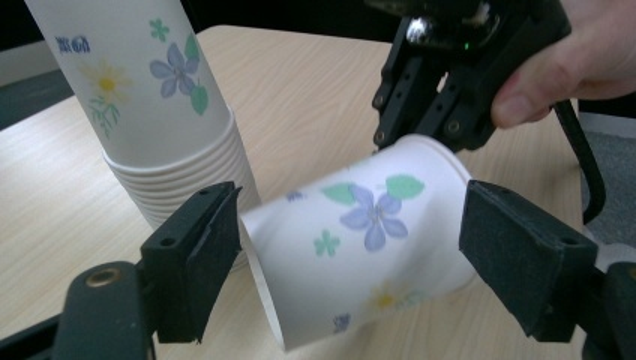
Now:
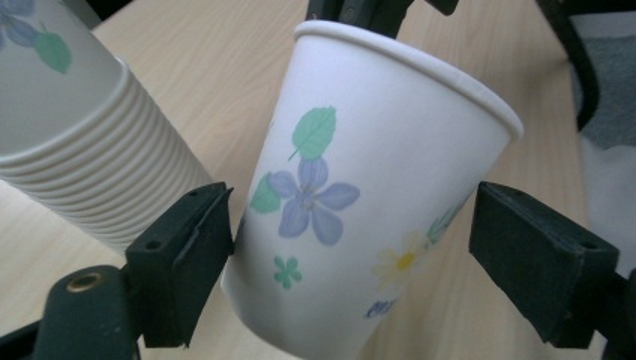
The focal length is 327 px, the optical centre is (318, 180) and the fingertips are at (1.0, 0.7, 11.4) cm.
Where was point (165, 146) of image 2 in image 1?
[243, 177]
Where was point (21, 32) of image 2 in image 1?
[186, 84]
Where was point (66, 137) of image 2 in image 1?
[187, 162]
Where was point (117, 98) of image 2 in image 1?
[225, 137]
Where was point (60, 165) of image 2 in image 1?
[174, 182]
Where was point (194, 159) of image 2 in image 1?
[255, 189]
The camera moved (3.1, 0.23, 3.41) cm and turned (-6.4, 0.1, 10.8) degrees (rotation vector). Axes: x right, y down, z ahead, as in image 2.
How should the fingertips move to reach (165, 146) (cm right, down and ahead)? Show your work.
In image 1: (243, 177)
Lens distortion: small
With the camera's turn undone = (243, 177) rotated by (6.4, -0.1, -10.8) degrees = (239, 155)
Disparity in x = 239 - 165 = 74 px
Pixels from centre = 239 - 318 = -79 px
Depth = (focal length · move right - pixels from centre · move ahead) / disparity = (327 · 3.1 - (-79) · 3.41) / 74 = (1013.7 - (-269.39)) / 74 = 1283.09 / 74 = 17.3 cm
Right of the camera = (x - centre x) · depth / focal length = (165 - 318) · 17.3 / 327 = -8.1 cm
Down from the camera = (y - centre y) · depth / focal length = (146 - 180) · 17.3 / 327 = -1.8 cm
Offset = (right, down, depth) - fingertips = (-8.1, -1.8, 17.3) - (1.0, 0.7, 11.4) = (-9.1, -2.5, 5.9) cm
Would closing now pinch that exact spot? no
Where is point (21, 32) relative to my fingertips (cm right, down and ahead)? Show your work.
In image 1: (186, 84)
Lens distortion: small
With the camera's turn undone = (186, 84) rotated by (6.4, -0.1, -10.8) degrees = (161, 71)
Disparity in x = 161 - 21 = 140 px
Pixels from centre = 161 - 318 = -157 px
Depth = (focal length · move right - pixels from centre · move ahead) / disparity = (327 · 3.1 - (-157) · 3.41) / 140 = (1013.7 - (-535.37)) / 140 = 1549.07 / 140 = 11.1 cm
Right of the camera = (x - centre x) · depth / focal length = (21 - 318) · 11.1 / 327 = -10.1 cm
Down from the camera = (y - centre y) · depth / focal length = (32 - 180) · 11.1 / 327 = -5.0 cm
Offset = (right, down, depth) - fingertips = (-10.1, -5.0, 11.1) - (1.0, 0.7, 11.4) = (-11.1, -5.7, -0.3) cm
Would closing now pinch that exact spot? no
